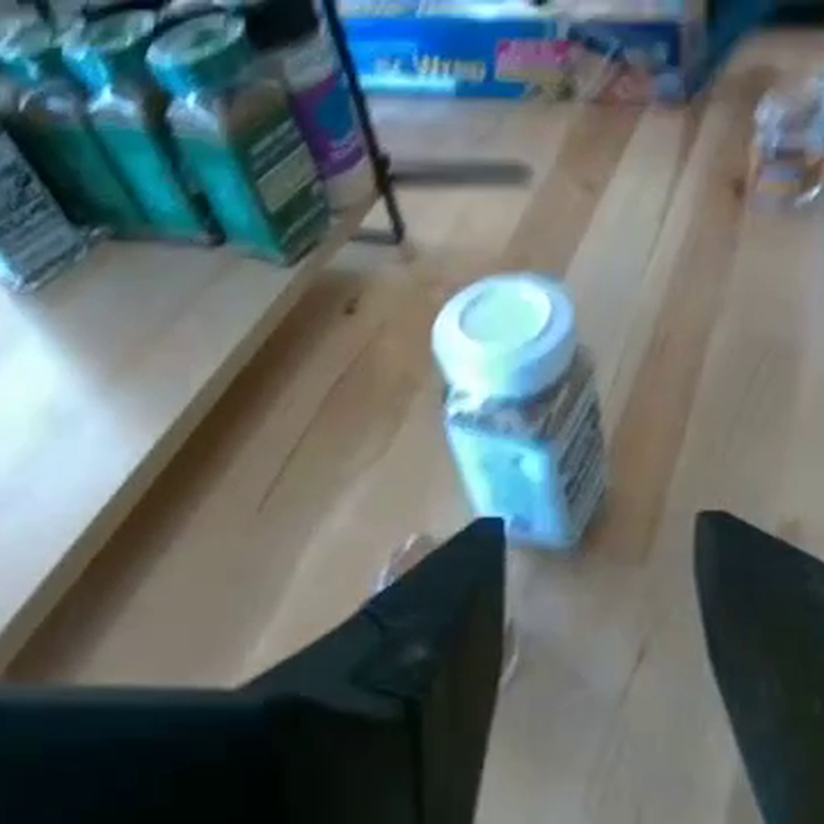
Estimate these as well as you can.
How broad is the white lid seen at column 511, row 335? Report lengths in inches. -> 1.7 in
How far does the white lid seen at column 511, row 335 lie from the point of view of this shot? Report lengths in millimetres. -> 225 mm
